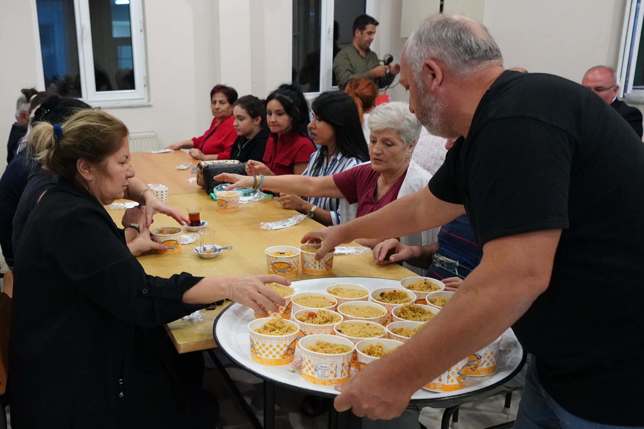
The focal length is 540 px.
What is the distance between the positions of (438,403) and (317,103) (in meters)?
2.33

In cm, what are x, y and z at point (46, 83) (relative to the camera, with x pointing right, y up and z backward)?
(-313, 150, -620)

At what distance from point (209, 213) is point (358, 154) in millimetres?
944

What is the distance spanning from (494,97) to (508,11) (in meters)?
5.32

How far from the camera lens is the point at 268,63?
6875 millimetres

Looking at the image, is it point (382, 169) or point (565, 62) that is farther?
point (565, 62)

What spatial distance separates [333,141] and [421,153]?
0.68 meters

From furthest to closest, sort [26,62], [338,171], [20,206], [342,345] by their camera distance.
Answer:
1. [26,62]
2. [338,171]
3. [20,206]
4. [342,345]

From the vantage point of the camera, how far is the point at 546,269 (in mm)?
908

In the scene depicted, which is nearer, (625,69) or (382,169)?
(382,169)

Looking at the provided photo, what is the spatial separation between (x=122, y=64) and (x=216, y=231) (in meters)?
4.76

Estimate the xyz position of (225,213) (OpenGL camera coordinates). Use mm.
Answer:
(-528, 4, -2973)

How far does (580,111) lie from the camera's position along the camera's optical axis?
952 mm

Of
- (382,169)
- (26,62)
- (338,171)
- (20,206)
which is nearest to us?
(20,206)

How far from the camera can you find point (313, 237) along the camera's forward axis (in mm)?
2012

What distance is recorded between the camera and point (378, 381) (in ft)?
3.35

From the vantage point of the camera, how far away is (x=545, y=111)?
0.93 meters

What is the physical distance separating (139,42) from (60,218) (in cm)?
562

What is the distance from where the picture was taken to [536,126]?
914 millimetres

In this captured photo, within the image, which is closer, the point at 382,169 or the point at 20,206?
the point at 20,206

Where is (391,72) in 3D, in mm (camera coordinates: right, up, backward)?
(902, 1853, -7105)

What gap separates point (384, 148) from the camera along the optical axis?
8.33 ft

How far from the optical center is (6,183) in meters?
2.80
